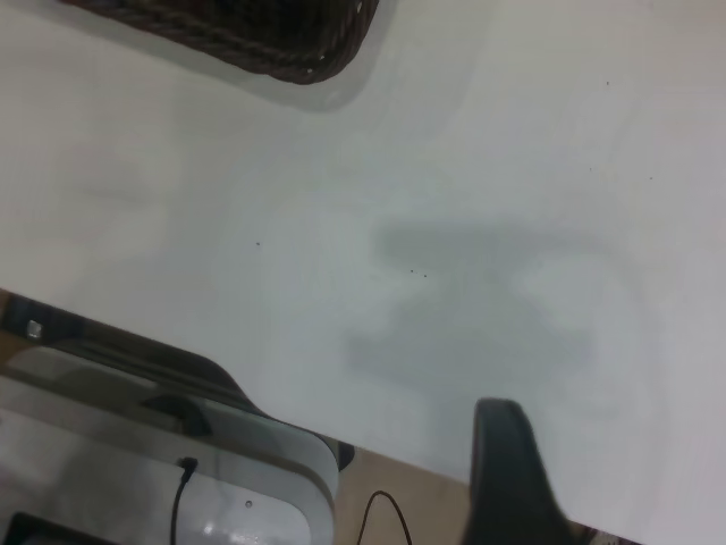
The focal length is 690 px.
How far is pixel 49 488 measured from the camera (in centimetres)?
71.8

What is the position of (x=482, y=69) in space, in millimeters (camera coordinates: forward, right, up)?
(467, 85, 140)

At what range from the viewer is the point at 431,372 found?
18.76 inches

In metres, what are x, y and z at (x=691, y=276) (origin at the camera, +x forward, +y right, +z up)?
(0.471, 0.226, 0.001)

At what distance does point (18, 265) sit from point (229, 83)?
0.191 m

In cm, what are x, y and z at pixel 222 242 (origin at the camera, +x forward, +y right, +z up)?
(47.5, -9.2, 2.5)

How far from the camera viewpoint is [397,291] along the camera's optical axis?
0.474 metres

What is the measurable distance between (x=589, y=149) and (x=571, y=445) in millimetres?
202

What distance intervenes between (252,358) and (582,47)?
30.7 centimetres

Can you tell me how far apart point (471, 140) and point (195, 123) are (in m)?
0.188

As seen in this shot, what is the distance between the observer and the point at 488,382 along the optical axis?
1.562ft

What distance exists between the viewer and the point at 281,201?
473 mm

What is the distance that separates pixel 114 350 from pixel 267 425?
0.985 feet

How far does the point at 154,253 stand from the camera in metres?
0.476

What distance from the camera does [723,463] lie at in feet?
1.563

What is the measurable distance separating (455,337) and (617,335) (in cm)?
11.0

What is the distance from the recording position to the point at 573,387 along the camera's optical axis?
47.5cm

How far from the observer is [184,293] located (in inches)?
18.78
